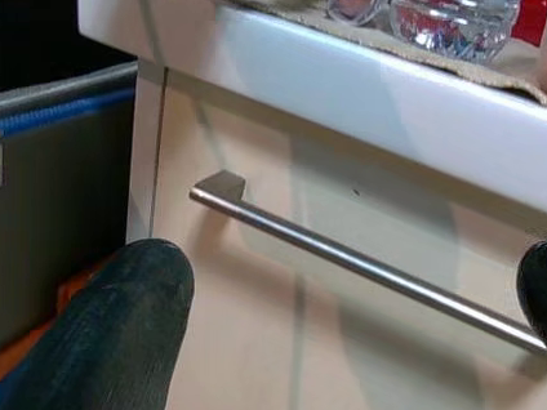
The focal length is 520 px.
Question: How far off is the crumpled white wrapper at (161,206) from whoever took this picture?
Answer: I'd need a view that shows the crumpled white wrapper, and this one doesn't.

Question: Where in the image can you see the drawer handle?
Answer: (359,261)

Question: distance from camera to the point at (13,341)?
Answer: The depth of the point at (13,341) is 33 cm.

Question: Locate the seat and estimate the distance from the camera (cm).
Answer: No seat in view, so I can't say.

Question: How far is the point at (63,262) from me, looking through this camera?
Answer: Along the camera's viewing axis, the point at (63,262) is 34 cm out.

